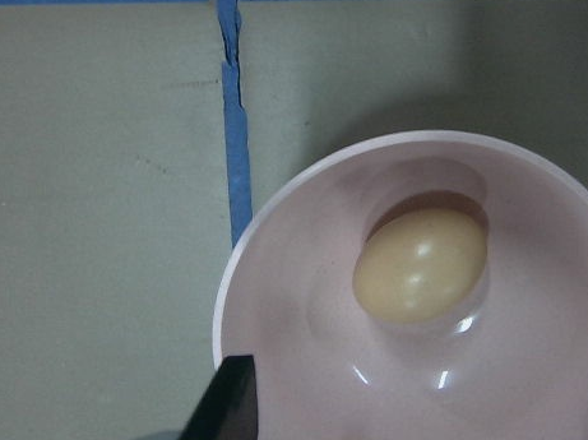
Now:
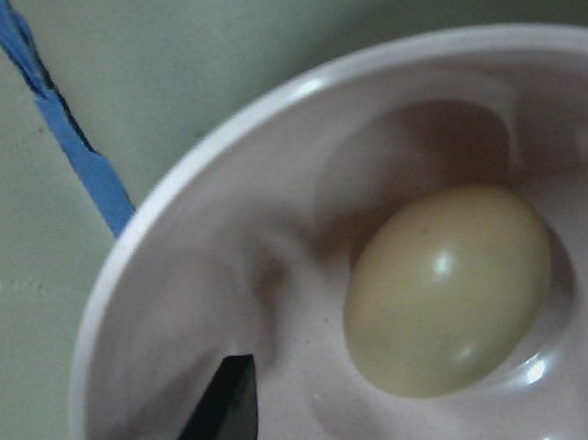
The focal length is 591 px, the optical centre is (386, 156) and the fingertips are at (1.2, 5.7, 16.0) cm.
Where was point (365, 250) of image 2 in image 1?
[387, 224]
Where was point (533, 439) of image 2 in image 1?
[435, 368]
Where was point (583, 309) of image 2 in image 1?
[490, 303]
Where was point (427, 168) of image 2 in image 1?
[438, 194]
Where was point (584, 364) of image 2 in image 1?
[482, 334]
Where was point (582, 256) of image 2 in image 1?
[501, 276]
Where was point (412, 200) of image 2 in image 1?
[424, 207]
